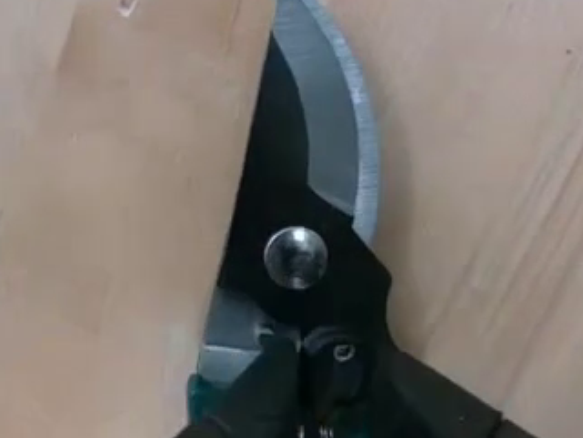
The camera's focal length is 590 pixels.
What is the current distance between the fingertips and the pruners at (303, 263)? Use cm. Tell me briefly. From the fingertips, the distance to the pruners at (303, 263) comes to 2 cm.
